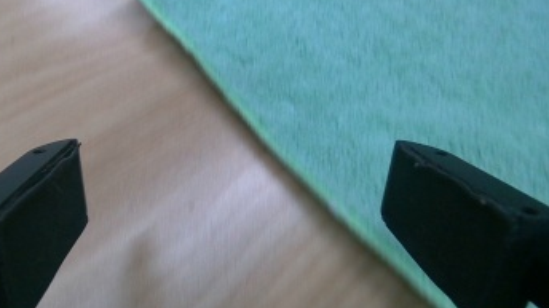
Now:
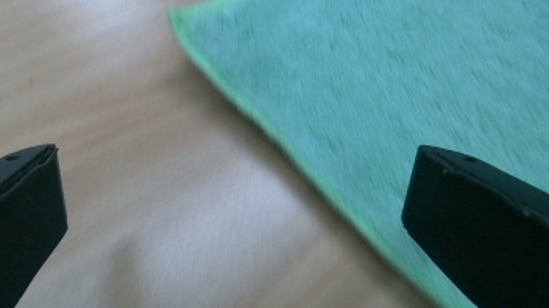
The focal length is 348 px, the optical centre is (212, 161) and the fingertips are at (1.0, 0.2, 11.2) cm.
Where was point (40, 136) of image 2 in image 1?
[22, 83]
